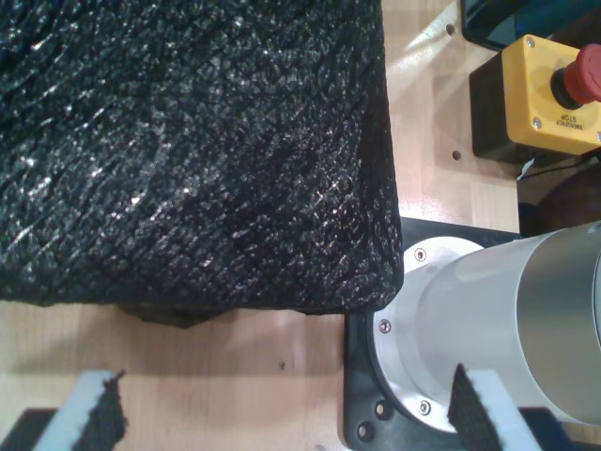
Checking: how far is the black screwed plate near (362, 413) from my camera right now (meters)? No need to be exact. about 0.34m
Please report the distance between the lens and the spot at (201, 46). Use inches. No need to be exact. about 10in
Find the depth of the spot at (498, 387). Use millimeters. about 114mm
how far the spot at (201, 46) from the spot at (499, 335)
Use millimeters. about 185mm
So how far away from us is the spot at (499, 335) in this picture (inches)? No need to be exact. about 10in
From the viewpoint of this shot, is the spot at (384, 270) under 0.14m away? no
